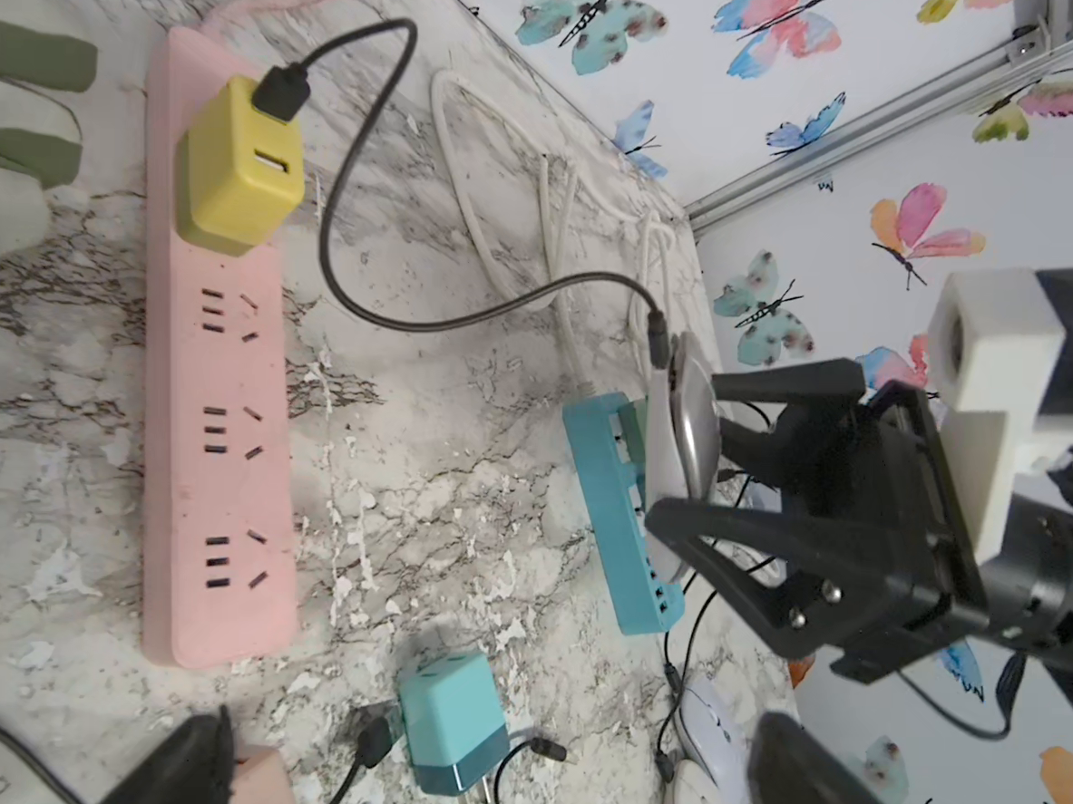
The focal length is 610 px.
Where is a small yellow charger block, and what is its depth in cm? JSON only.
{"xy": [238, 152], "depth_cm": 19.4}
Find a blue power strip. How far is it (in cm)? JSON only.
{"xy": [612, 478], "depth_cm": 42.5}
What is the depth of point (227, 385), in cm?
21.9
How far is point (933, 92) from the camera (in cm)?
69.2
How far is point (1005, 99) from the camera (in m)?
0.671
